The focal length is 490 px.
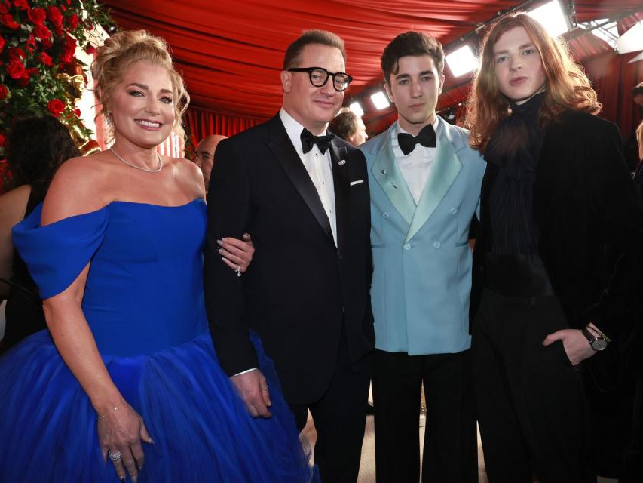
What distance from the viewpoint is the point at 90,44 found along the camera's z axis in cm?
328

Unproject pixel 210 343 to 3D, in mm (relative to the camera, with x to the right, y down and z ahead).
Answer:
(-354, 326, 1570)

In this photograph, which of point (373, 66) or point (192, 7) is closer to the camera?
point (192, 7)

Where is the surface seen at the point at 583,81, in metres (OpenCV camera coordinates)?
(0.90, -0.55, 1.68)

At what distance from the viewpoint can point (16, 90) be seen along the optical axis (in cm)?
238

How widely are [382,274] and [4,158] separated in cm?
184

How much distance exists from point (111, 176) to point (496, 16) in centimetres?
530

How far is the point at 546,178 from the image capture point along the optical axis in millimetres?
1561

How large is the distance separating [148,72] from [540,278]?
1.40 metres

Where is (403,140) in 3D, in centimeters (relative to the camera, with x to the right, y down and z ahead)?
(33, -41, 198)

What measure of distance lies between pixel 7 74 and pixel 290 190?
1.70 metres

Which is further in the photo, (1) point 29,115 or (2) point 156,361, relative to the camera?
(1) point 29,115

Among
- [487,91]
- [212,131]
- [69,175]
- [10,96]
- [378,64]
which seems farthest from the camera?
[212,131]

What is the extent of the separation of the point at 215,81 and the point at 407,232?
6.74 m

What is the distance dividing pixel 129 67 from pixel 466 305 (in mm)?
1457

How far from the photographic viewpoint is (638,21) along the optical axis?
473 cm

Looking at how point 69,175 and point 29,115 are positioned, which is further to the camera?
point 29,115

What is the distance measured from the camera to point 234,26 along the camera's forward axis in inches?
216

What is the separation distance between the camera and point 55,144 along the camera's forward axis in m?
2.17

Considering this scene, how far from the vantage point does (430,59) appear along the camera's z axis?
197 cm

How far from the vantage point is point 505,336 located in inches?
65.9

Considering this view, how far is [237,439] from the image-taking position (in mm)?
1386

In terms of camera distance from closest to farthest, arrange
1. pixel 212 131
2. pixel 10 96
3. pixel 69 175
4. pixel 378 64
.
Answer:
1. pixel 69 175
2. pixel 10 96
3. pixel 378 64
4. pixel 212 131
